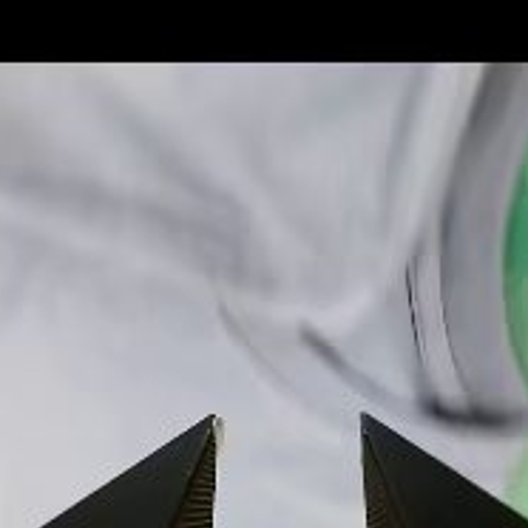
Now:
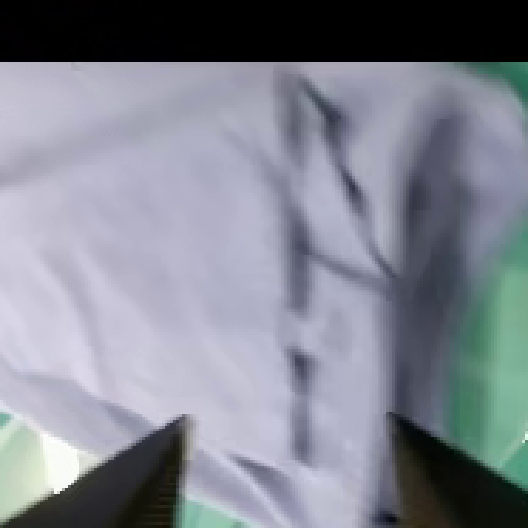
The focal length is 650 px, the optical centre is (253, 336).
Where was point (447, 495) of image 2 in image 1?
on the gripper
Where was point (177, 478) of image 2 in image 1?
on the gripper
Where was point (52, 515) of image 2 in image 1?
on the gripper
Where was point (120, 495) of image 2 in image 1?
on the gripper
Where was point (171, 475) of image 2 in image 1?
on the gripper
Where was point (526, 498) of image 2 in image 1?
on the gripper
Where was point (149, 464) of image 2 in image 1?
on the gripper
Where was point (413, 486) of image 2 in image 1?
on the gripper
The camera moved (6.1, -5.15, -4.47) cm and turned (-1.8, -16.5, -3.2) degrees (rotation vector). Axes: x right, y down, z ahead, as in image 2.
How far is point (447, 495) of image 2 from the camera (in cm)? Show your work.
Match in image 1: it moves with the camera, so can't triangulate
Depth by eye ≈ 12.7 cm
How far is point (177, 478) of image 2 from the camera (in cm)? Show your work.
Match in image 1: it moves with the camera, so can't triangulate
Depth by eye ≈ 15.0 cm
